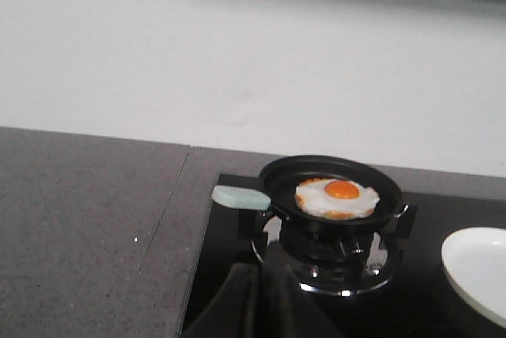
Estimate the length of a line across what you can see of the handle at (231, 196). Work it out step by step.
True size ≈ 6.0 cm
Edges: (211, 194), (270, 202)
Size in the image = √((270 − 211)² + (202 − 194)²) = 60 px
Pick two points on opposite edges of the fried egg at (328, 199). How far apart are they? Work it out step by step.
True size ≈ 10.0 cm
Edges: (295, 199), (379, 199)
Size in the image = 379 − 295 = 84 px
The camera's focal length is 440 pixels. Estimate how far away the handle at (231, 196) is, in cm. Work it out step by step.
Depth = focal length × true size ÷ size in the image = 440 × 6.0 ÷ 60 = 44.0 cm
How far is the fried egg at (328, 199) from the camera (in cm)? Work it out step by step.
Depth = focal length × true size ÷ size in the image = 440 × 10.0 ÷ 84 = 52.4 cm
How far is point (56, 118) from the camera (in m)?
0.753
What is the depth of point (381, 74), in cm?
70.4
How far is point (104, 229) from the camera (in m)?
0.536
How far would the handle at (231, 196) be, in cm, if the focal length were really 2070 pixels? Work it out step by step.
Depth = focal length × true size ÷ size in the image = 2070 × 6.0 ÷ 60 = 207.0 cm
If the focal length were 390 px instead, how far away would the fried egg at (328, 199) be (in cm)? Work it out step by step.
Depth = focal length × true size ÷ size in the image = 390 × 10.0 ÷ 84 = 46.4 cm
